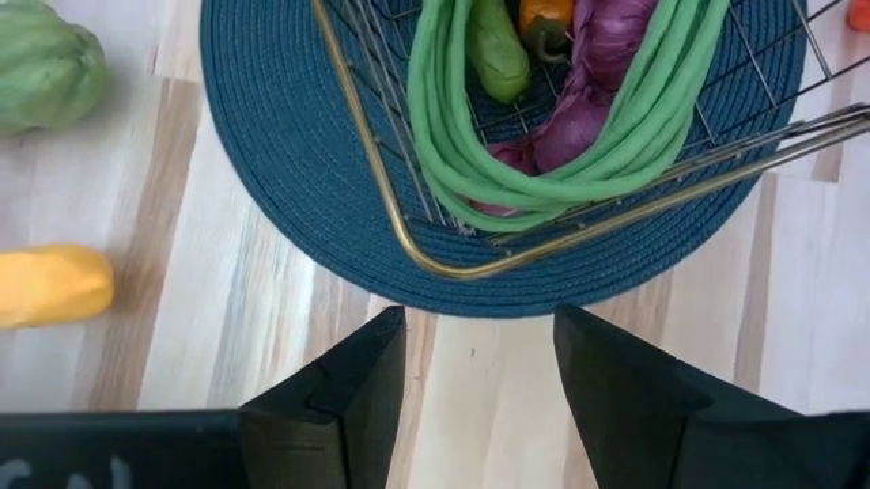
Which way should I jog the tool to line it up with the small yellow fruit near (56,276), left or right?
left

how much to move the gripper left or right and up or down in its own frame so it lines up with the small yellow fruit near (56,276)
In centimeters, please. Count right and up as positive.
-22.1, -4.1

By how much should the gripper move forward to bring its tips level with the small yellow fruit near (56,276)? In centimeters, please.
12.3

